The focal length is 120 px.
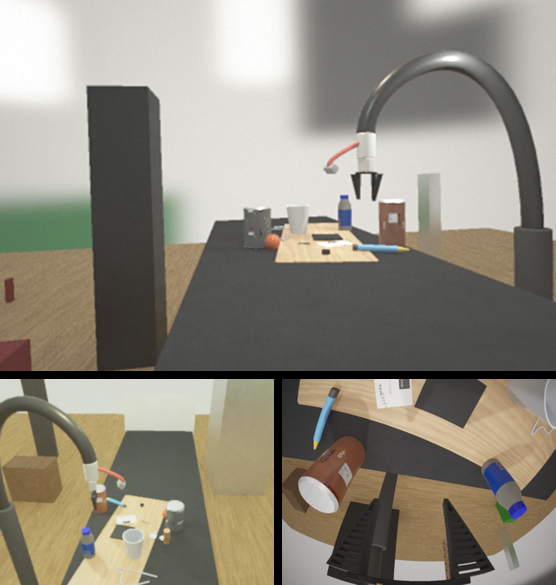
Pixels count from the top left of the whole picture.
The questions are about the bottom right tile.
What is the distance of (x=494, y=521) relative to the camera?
2.060 meters

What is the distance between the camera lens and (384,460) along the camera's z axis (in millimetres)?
227

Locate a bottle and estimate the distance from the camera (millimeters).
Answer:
(504, 487), 168 millimeters

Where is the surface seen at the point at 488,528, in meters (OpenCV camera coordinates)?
(1.461, 0.972, 2.238)

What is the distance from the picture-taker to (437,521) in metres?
1.929

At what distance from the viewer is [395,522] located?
1531 millimetres

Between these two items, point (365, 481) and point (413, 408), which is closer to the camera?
point (413, 408)

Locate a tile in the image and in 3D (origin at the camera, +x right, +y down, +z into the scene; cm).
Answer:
[450, 399], at (4.6, -12.0, 14.9)

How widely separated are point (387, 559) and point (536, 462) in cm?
143.9

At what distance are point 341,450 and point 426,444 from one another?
5.41 inches

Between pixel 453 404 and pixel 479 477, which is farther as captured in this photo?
pixel 479 477

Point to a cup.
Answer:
(529, 402)

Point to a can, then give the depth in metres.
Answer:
[332, 474], 0.123 metres

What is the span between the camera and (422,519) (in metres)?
1.866

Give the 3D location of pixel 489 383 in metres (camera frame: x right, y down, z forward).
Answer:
(0.110, -0.153, 0.129)

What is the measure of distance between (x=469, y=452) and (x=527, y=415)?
15.3cm

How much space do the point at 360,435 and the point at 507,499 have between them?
265 millimetres

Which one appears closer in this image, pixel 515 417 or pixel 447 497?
pixel 515 417

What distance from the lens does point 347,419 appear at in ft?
0.554

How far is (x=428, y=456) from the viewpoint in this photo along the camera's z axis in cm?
22.3

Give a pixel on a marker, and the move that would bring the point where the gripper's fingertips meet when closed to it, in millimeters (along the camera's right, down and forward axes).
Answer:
(325, 415), offset (-146, -131, 14)

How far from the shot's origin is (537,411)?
3.48 inches

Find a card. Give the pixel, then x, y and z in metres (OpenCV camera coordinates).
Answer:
[393,393], at (-0.037, -0.129, 0.147)
